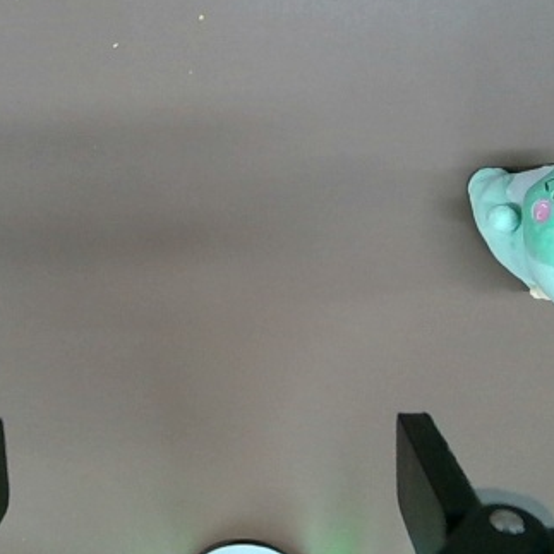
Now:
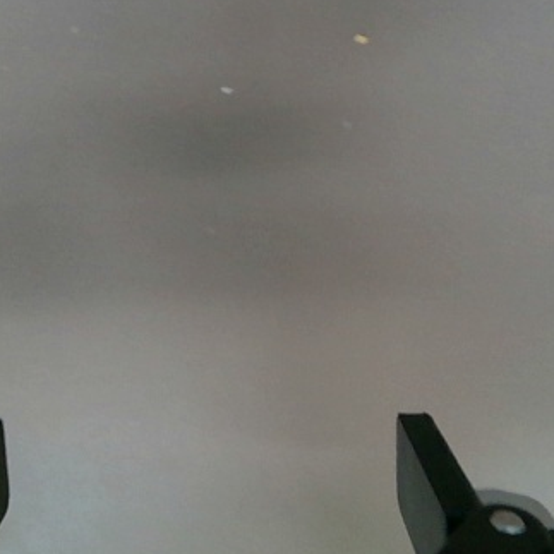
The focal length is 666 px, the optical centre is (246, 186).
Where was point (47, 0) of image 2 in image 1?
out of view
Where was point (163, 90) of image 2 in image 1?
[74, 43]
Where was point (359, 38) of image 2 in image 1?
[201, 17]
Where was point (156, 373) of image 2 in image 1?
[39, 271]
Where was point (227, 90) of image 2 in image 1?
[116, 45]
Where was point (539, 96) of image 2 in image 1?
[303, 59]
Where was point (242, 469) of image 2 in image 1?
[99, 359]
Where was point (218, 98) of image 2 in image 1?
[110, 51]
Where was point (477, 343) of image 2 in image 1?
[271, 233]
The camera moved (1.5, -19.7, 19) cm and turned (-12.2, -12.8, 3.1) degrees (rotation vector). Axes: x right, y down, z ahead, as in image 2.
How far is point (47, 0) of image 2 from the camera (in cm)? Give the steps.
Same point in image 1: out of view, so can't triangulate
Depth by eye ~ 39.2 cm
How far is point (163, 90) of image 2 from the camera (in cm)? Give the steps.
Same point in image 1: (74, 43)
Lens distortion: small
Corrected for the turn = (74, 43) rotated by (12.2, 12.8, -3.1) degrees = (209, -101)
Disparity in y = -101 - 90 = -191 px
Pixels from centre = -101 - 186 = -287 px
Depth = (focal length * move down - pixels from centre * move ahead) / disparity = (666 * (-19.7) - (-287) * 19) / (-191) = (-13120.2 - (-5453)) / (-191) = -7667.2 / (-191) = 40.1 cm
